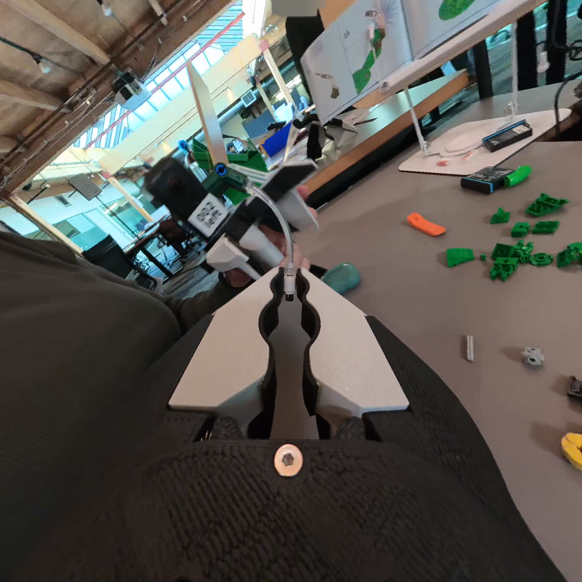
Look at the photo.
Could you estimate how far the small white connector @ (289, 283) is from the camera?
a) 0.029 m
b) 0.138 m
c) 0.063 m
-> b) 0.138 m
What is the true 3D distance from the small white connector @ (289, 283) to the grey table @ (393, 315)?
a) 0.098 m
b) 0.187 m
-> b) 0.187 m
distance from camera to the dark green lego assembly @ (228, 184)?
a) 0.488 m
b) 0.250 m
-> b) 0.250 m
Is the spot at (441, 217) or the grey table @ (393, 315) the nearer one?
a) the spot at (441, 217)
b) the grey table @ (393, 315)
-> b) the grey table @ (393, 315)
